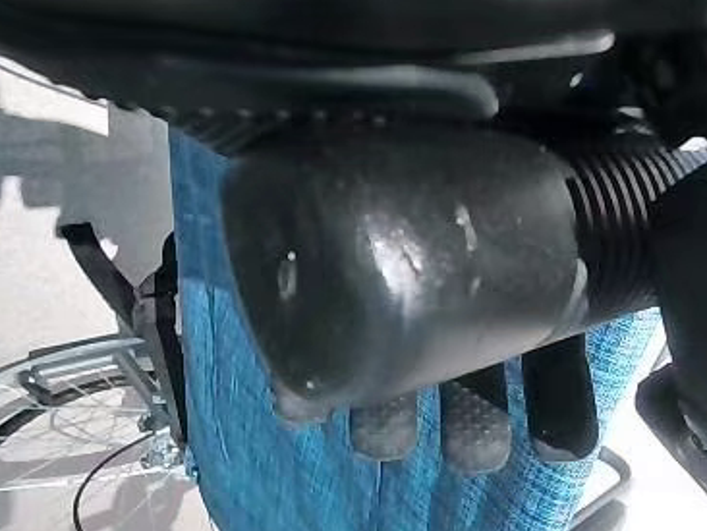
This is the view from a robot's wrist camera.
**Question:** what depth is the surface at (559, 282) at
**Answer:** The surface at (559, 282) sits about 7.5 centimeters away.

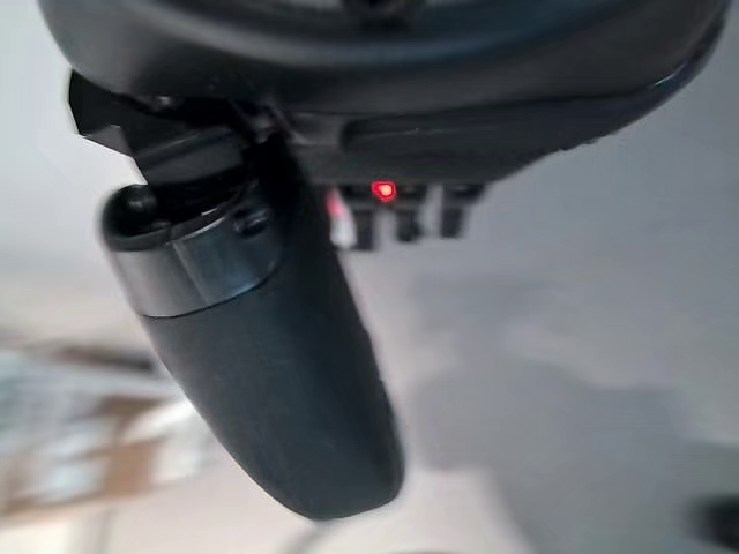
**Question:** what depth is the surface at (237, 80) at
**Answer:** The surface at (237, 80) sits about 5.1 centimeters away.

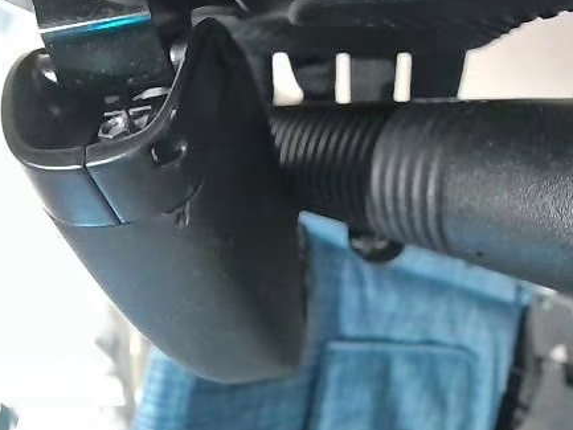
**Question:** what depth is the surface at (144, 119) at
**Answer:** The surface at (144, 119) sits about 6.2 centimeters away.

